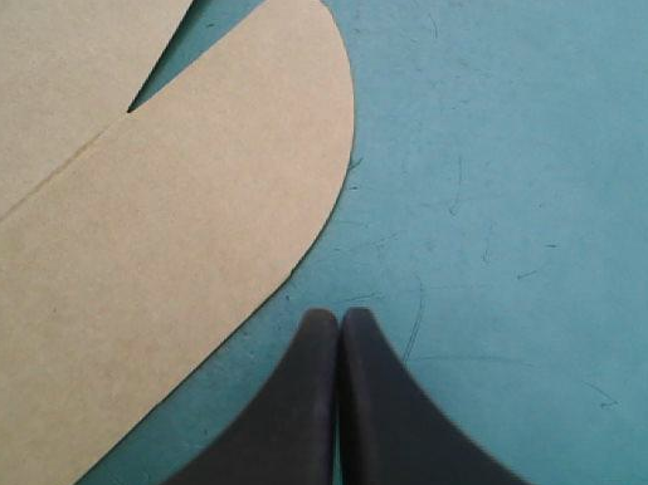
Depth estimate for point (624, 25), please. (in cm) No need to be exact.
approximately 27 centimeters
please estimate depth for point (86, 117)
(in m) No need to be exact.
approximately 0.26 meters
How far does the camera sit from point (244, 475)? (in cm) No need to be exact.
approximately 7 centimeters
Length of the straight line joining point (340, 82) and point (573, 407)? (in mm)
approximately 163 millimeters
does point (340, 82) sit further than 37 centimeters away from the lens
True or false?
false
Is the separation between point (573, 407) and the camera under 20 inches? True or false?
true
